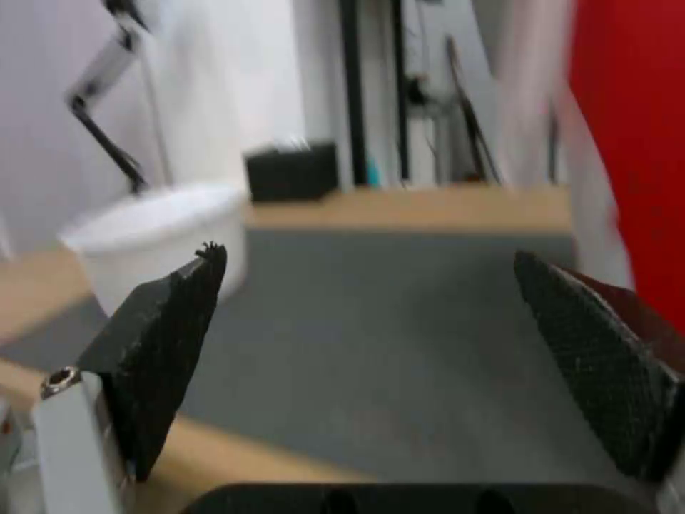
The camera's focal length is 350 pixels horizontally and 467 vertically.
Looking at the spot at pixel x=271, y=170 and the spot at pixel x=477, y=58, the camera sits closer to the spot at pixel x=271, y=170.
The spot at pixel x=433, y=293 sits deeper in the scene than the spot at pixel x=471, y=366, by 11.1 centimetres.
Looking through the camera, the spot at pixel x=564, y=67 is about 19.2 centimetres away.
